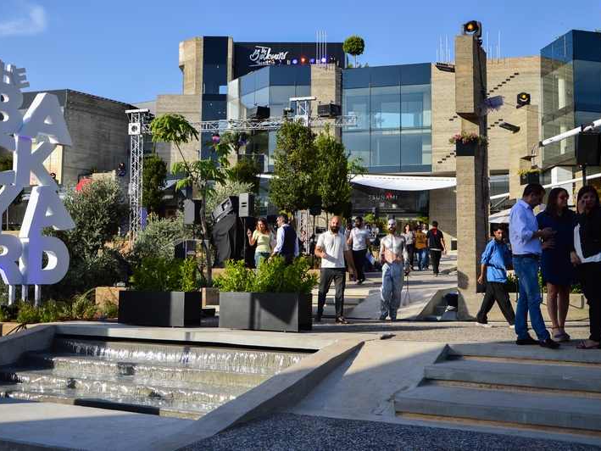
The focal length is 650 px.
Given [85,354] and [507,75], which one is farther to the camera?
[507,75]

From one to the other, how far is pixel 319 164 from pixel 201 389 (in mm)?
20065

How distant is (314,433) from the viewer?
16.2 ft

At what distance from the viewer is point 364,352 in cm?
705

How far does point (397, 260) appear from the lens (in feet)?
35.7

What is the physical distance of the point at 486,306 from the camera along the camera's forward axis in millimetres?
9809

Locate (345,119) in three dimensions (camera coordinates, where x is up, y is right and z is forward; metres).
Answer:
(6.66, 2.81, 40.78)

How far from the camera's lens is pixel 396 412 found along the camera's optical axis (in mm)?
5568

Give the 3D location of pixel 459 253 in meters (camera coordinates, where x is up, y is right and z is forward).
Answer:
(-0.52, 2.90, 11.90)

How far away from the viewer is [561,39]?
33117mm

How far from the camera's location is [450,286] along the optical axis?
13856mm

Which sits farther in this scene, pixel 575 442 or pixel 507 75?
pixel 507 75

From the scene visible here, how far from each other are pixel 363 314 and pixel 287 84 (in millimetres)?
31627

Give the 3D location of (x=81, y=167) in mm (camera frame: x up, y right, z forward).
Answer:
(4293, -16164, 47776)

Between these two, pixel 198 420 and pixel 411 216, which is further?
pixel 411 216

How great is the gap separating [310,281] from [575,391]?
395 centimetres

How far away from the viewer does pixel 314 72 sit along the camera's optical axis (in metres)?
41.2

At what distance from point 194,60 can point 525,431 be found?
48.3m

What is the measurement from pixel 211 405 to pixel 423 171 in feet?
111

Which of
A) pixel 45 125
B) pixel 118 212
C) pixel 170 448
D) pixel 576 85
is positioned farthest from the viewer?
pixel 576 85

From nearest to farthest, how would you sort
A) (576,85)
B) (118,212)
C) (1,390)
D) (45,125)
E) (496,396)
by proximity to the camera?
1. (496,396)
2. (1,390)
3. (45,125)
4. (118,212)
5. (576,85)

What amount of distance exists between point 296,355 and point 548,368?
2701mm

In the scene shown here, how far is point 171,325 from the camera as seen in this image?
929 cm
